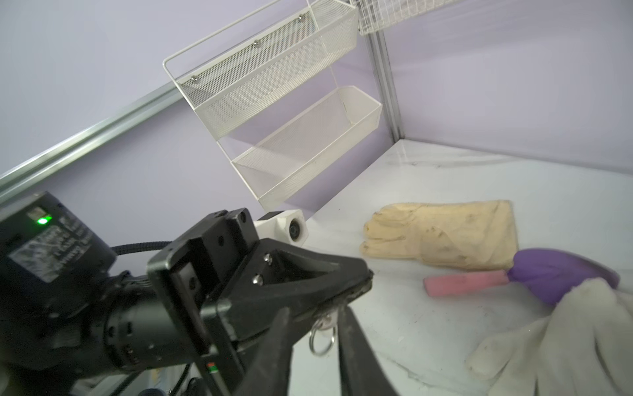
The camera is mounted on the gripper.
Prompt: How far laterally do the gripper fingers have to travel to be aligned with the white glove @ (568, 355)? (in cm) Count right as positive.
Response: +26.2

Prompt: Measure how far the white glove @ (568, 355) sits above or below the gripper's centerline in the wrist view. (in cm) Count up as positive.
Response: -15.4

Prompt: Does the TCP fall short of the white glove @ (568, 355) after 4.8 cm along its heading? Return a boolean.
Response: true

